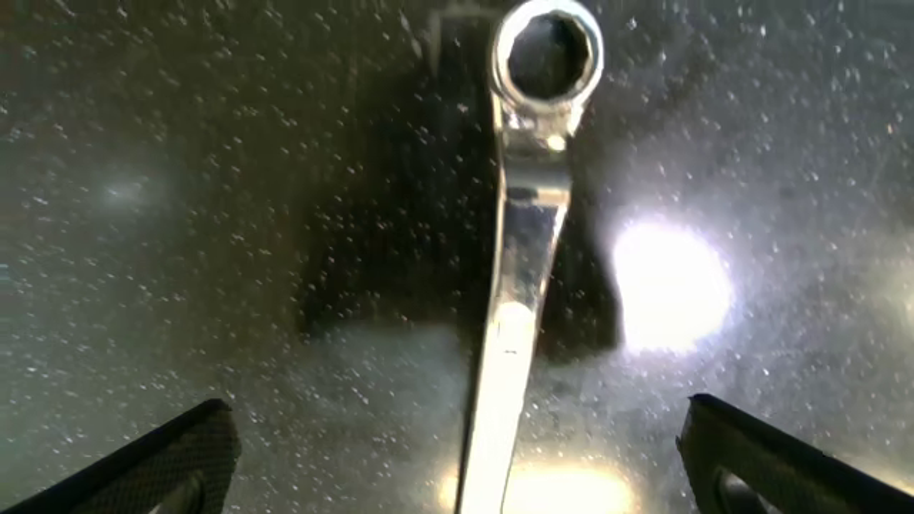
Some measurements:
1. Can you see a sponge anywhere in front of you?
No, there's no sponge.
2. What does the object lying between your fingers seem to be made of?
Shiny metal.
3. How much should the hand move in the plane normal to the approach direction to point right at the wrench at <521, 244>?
right by 14 mm / up by 34 mm
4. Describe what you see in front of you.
A silver wrench with a ring-shaped end lies on a dark, glossy, speckled surface, with its other end out of view at the bottom. Bright lights reflect off the surface, and the dark tips of my gripper show at the lower left and lower right.
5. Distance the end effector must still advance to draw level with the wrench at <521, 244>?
19 mm
